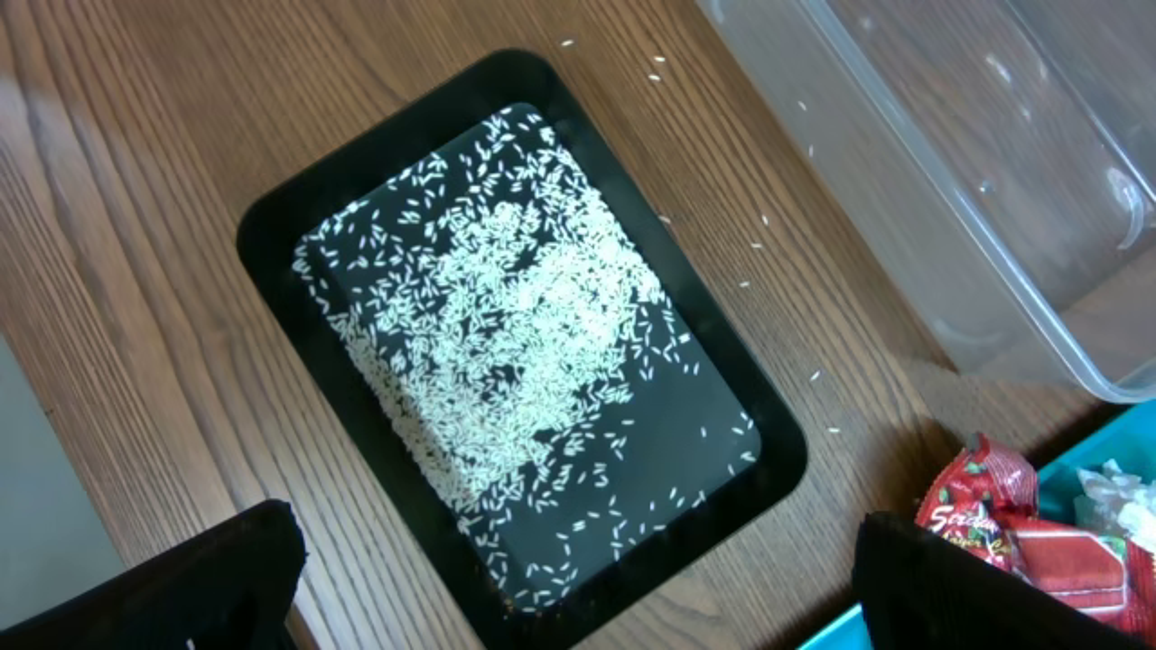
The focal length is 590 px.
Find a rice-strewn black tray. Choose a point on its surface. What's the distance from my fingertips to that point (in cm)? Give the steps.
Where the fingertips would meet: at (573, 534), depth ≈ 9.5 cm
Rice-strewn black tray: at (544, 571), depth ≈ 31.6 cm
Forward = object depth − fingertip depth = 31.6 − 9.5 = 22.1 cm
Right of the fingertips ≈ -1.8 cm
Down from the fingertips ≈ 9.8 cm
Straight-line distance = √(forward² + right² + down²) = √(22.1² + (-1.8)² + 9.8²) = 24.2 cm
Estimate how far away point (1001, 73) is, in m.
0.352
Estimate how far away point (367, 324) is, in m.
0.326
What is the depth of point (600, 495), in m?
0.320
